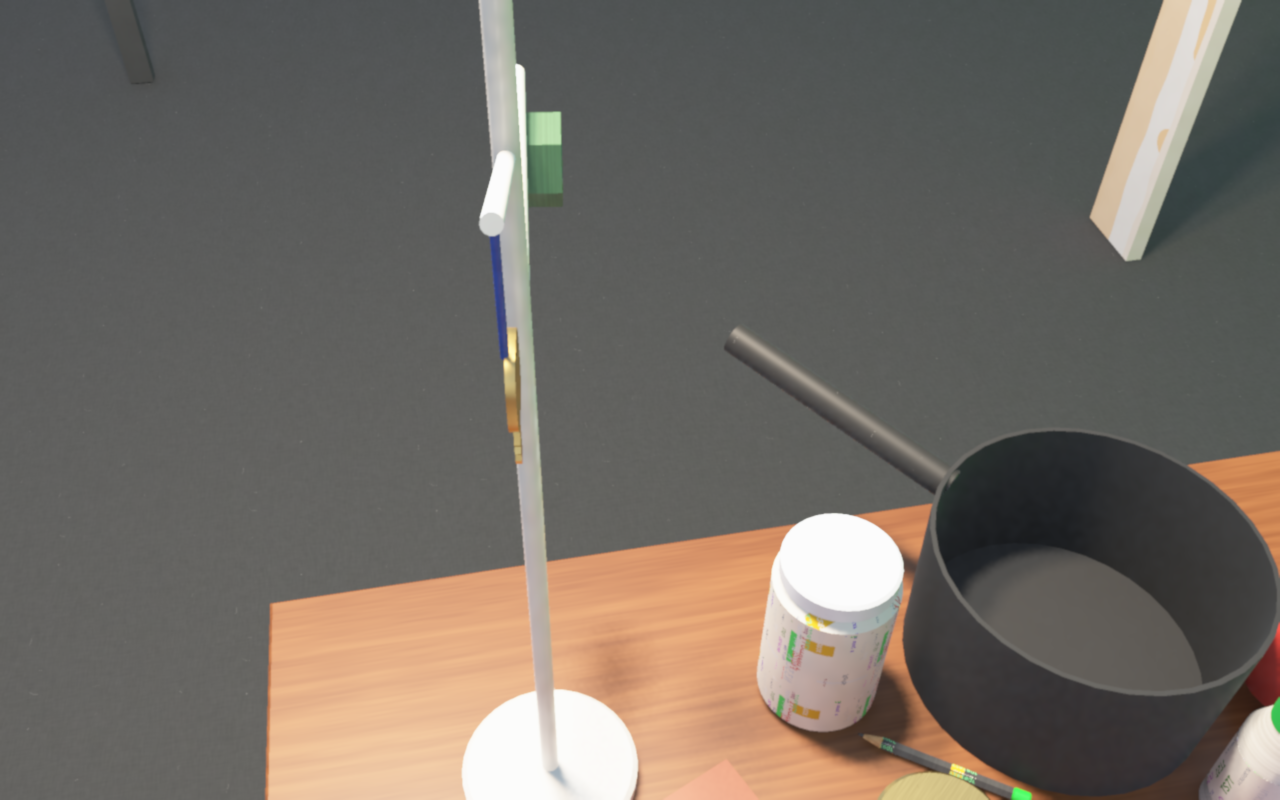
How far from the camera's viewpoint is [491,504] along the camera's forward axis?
1.800 meters

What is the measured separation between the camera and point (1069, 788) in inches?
27.41

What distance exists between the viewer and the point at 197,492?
5.930ft

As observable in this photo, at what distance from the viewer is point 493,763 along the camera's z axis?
2.279 feet

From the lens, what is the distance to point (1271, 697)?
71.7 centimetres

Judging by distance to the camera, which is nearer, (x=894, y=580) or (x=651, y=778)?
(x=894, y=580)

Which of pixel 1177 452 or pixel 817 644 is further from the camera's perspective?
pixel 1177 452

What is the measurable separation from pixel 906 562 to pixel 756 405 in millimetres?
1146

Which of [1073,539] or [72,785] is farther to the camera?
[72,785]

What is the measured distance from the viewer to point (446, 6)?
301.3 cm

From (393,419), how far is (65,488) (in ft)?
1.662

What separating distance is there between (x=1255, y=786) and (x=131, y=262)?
6.875 feet

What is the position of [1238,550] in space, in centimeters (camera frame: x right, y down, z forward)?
(36.7, 9.2, 71.8)

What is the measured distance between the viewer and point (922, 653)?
2.390 feet

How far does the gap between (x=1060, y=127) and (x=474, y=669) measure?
228.9 cm

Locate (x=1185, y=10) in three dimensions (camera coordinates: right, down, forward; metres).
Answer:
(0.932, -0.666, 2.003)

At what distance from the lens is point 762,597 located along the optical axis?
0.802m
